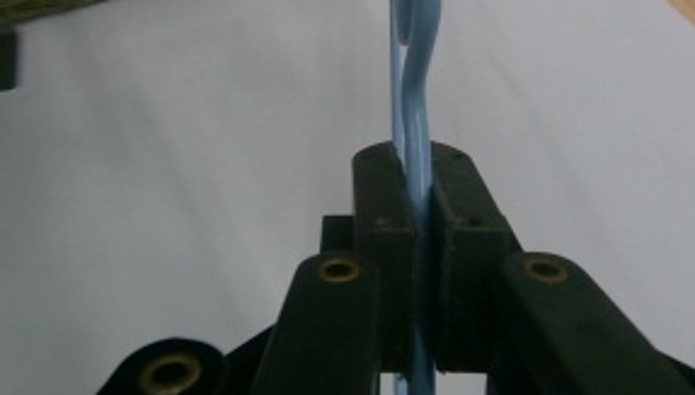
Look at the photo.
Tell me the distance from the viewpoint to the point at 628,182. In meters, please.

0.255 m.

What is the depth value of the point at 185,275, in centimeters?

22.9 cm.

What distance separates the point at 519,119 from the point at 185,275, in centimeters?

18.0 cm.

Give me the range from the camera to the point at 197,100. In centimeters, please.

27.0 cm.

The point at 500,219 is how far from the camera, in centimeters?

8.3 cm.

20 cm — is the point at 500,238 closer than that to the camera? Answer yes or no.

Yes.

